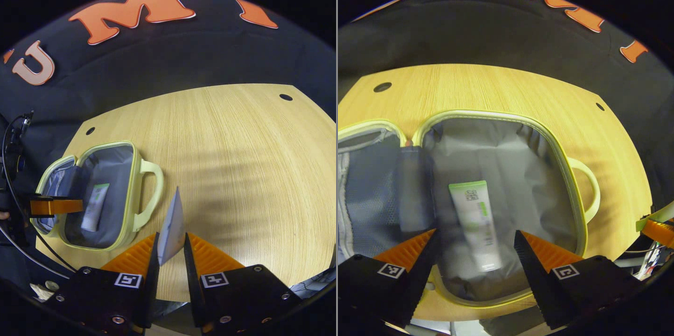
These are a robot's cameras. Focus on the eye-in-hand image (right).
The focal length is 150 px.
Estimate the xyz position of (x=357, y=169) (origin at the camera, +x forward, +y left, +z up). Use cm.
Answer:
(15.2, 22.7, -0.1)

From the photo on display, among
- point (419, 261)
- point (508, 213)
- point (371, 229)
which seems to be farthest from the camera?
point (508, 213)

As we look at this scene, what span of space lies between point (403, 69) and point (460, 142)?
1.417ft

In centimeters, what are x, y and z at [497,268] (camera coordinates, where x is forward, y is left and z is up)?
(19.0, 0.4, -17.8)

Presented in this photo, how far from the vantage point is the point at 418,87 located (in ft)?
1.02

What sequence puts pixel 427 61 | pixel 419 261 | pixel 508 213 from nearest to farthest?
pixel 419 261 → pixel 508 213 → pixel 427 61

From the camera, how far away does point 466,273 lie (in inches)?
6.72

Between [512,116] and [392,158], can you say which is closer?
[392,158]

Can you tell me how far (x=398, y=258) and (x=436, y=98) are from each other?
0.39 metres

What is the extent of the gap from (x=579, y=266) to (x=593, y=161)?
1.387 ft

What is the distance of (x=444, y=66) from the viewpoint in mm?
376

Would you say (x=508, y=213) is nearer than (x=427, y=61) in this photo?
Yes

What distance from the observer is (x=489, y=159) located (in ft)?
0.90

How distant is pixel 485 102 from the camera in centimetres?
35.9

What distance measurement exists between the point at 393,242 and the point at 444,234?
7.8cm

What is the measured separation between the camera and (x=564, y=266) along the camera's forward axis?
2.88 inches

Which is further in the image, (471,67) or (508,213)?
(471,67)

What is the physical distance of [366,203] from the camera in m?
0.14

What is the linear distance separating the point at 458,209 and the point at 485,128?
0.520 feet

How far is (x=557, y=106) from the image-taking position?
464 millimetres

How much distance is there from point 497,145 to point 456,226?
18.0 cm

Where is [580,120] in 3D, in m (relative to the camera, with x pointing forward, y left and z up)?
(0.485, -0.283, 0.195)

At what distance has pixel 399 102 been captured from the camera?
27.7 centimetres
